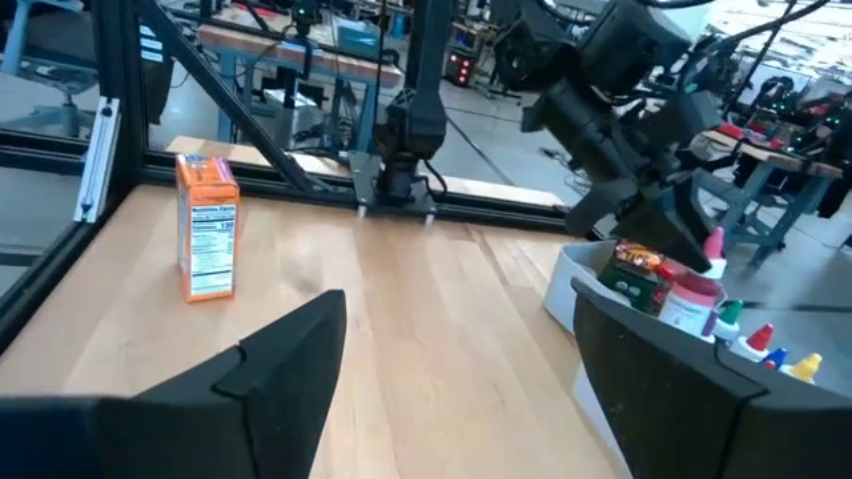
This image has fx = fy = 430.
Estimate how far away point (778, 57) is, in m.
3.49
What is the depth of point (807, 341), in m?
2.45
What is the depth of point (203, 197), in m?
0.36
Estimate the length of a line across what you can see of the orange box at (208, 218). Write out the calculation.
Real span ≈ 13.5 cm
Edge pixels: (206, 156), (211, 299)
Apparent span = √((211 - 206)² + (299 - 156)²) = 143 px
